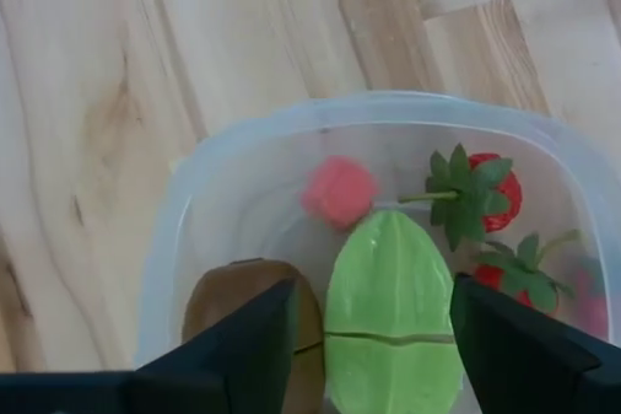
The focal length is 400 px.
**Approach-axis distance from fingertips to the green fruit at (392, 351), please.**
About 0.013 m.

**What is the depth gap between the gripper fingertips and the container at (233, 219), along the approach direction only?**
About 0.072 m.

**What's the planar correction from the current tool axis to the green fruit at (392, 351)?**
Right by 0.009 m / down by 0.029 m.

**Is the container left or right of the gripper, and by how much?**
Left by 0.055 m.

